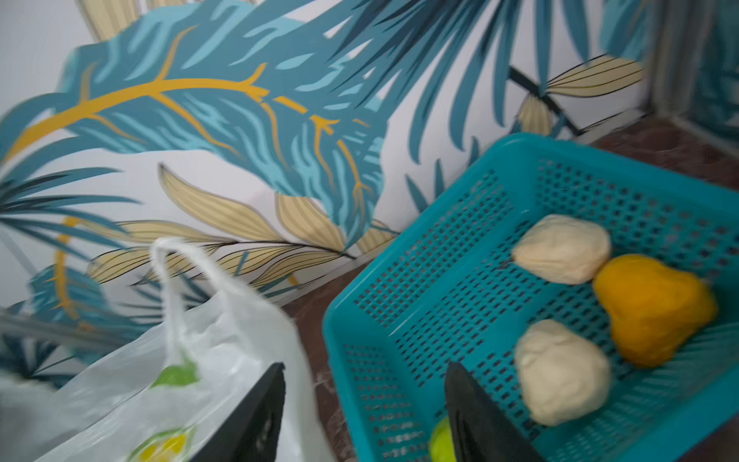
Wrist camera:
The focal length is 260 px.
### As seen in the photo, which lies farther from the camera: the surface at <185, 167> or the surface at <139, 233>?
surface at <139, 233>

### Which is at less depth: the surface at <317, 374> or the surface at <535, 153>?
surface at <535, 153>

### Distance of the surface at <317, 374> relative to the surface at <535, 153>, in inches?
17.7

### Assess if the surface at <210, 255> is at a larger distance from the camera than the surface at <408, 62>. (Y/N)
Y.

